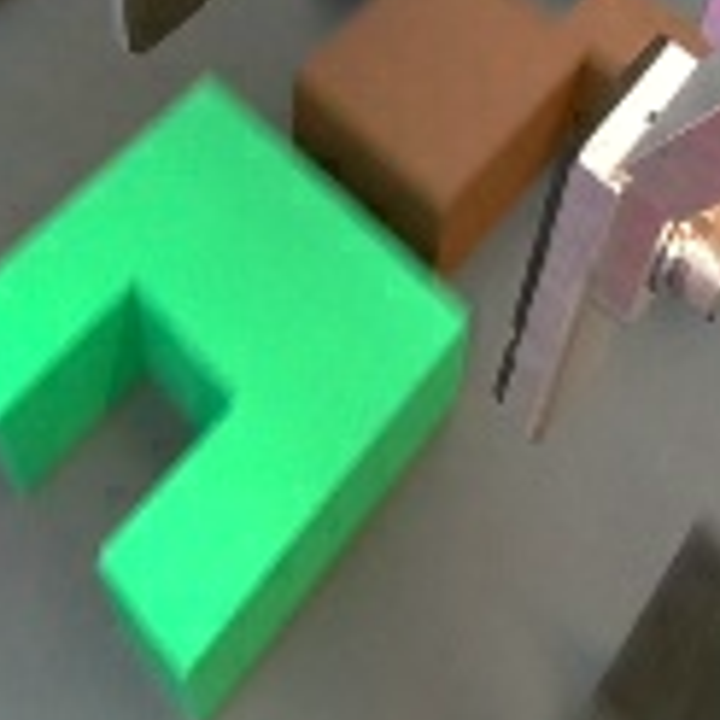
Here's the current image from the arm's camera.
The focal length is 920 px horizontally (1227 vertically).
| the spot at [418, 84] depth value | 0.277m |
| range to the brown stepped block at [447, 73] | 0.280m |
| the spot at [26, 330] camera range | 0.230m |
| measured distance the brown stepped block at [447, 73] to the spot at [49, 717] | 0.177m |
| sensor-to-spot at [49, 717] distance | 0.217m |
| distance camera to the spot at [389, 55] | 0.282m |
